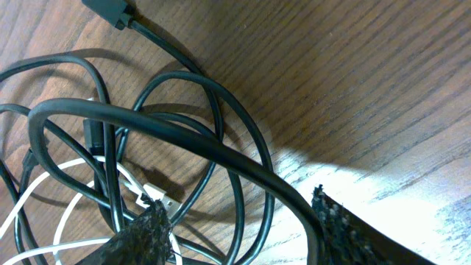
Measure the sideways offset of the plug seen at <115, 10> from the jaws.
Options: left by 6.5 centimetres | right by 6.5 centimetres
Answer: left by 6.5 centimetres
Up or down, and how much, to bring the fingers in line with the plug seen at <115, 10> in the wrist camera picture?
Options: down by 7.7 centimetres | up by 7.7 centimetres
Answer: up by 7.7 centimetres
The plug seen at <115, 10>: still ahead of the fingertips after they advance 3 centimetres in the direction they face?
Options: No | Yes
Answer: Yes
